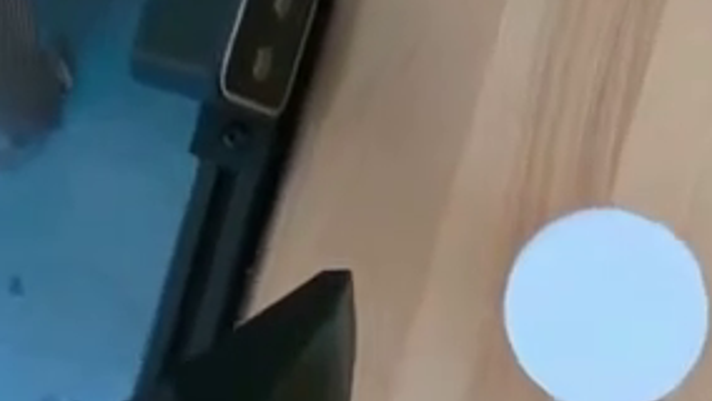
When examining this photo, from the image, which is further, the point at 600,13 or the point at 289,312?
the point at 600,13

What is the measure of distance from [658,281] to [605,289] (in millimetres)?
12

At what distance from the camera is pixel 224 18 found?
0.668ft

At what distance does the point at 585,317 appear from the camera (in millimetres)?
175

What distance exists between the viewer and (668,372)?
170 mm

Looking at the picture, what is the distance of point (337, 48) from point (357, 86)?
0.045 feet

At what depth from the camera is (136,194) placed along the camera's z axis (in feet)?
2.689

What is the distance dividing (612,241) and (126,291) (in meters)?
0.709

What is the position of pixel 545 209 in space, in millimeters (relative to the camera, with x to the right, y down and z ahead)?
(58, 3, 243)

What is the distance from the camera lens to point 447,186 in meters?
0.249

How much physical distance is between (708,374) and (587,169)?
0.071 m

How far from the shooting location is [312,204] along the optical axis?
26.0 centimetres

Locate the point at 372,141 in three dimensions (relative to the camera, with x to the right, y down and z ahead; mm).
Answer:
(6, -19, 255)

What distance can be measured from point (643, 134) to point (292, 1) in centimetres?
11.0

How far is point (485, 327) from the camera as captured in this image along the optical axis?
24.7cm

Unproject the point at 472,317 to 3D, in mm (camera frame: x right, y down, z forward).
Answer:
(36, 35, 248)

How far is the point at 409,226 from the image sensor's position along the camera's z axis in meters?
0.252

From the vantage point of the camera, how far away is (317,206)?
0.259 meters

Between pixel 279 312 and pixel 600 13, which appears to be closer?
pixel 279 312

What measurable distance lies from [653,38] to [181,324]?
0.171 meters
